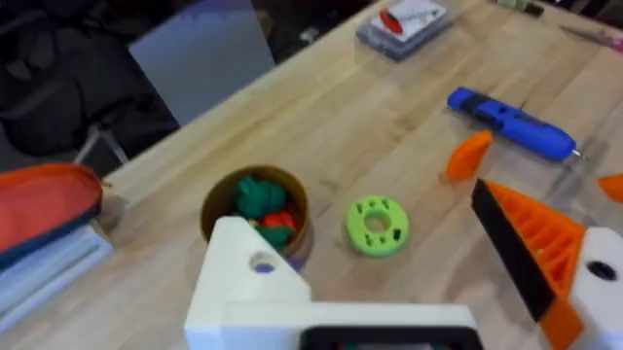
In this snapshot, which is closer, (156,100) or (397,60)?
(397,60)

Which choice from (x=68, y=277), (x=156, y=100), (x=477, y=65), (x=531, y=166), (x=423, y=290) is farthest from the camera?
(x=156, y=100)

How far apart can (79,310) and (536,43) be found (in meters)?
0.951

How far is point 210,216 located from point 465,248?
353 mm

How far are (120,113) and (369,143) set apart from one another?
1.394 metres

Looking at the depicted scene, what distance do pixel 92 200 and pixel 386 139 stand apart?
1.527 ft

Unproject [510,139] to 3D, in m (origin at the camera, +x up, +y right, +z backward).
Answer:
(0.066, 0.342, -0.600)

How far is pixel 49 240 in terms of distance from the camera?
1.558 ft

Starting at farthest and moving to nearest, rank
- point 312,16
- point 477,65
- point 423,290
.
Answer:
1. point 312,16
2. point 477,65
3. point 423,290

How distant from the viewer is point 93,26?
1.962m

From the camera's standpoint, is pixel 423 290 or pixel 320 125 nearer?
pixel 423 290

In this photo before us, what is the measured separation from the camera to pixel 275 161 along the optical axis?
0.609 m

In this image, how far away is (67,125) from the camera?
124.3 centimetres

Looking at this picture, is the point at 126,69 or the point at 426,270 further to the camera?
the point at 126,69

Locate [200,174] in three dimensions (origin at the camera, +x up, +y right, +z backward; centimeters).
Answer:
(0.7, -18.6, -60.5)

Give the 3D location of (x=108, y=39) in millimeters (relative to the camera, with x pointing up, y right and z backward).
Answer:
(613, -881, -1558)

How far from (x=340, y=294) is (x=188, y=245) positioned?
0.235 meters

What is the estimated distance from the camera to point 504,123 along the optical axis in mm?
578

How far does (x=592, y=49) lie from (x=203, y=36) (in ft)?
4.550

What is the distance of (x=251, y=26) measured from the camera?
1.728 metres

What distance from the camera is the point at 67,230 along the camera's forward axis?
48.2 centimetres

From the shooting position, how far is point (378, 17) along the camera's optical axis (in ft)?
2.483

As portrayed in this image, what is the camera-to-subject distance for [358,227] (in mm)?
504
